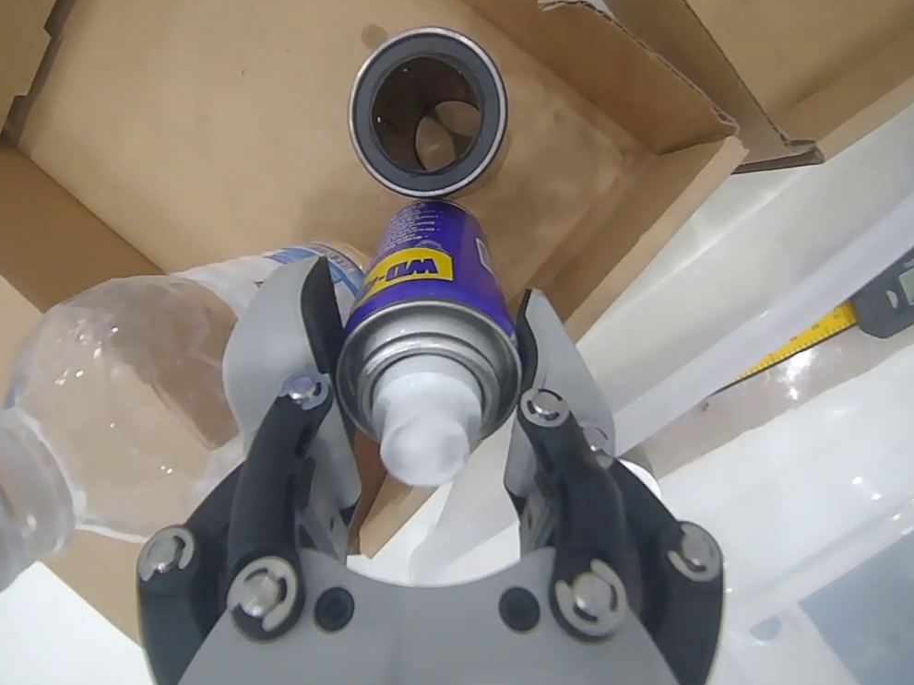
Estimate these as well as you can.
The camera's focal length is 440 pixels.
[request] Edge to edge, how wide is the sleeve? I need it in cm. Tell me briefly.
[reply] The sleeve measures 5.1 cm across.
